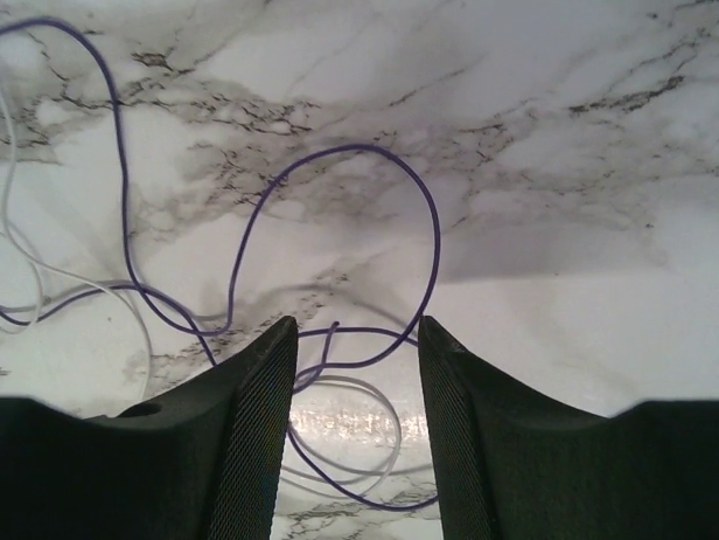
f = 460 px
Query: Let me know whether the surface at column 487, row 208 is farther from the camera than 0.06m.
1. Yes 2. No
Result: 1. Yes
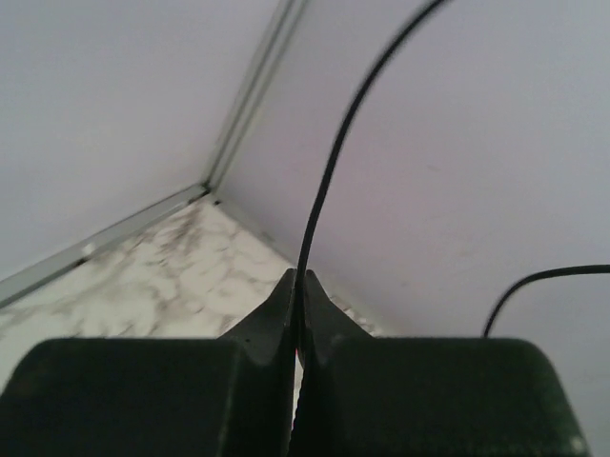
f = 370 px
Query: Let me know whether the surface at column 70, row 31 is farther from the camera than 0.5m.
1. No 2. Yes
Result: 1. No
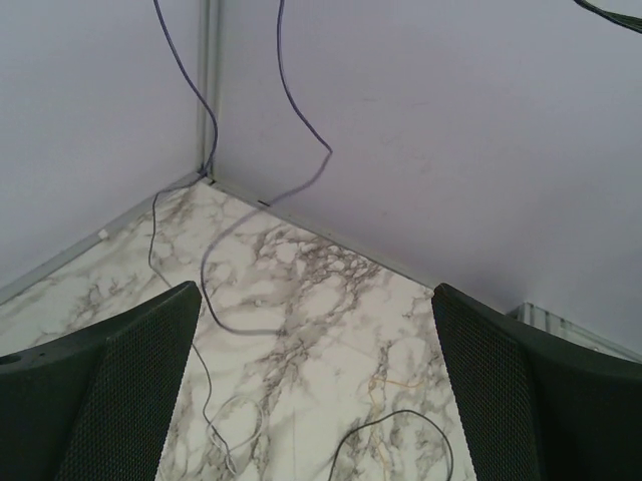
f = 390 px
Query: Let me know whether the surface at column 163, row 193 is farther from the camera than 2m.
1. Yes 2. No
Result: 2. No
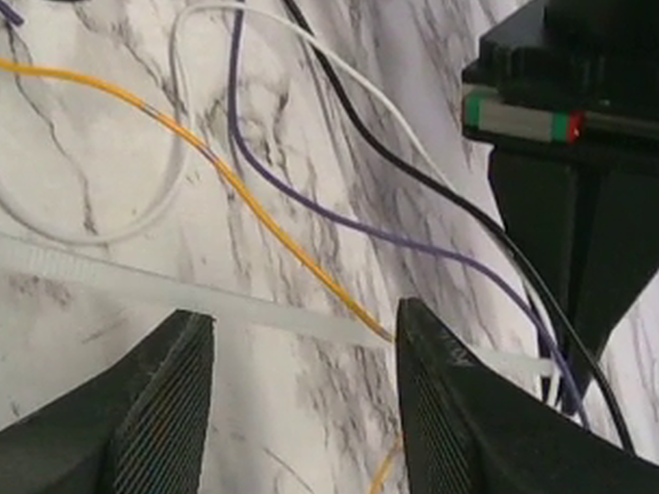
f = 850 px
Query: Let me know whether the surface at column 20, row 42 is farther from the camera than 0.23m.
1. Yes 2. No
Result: 2. No
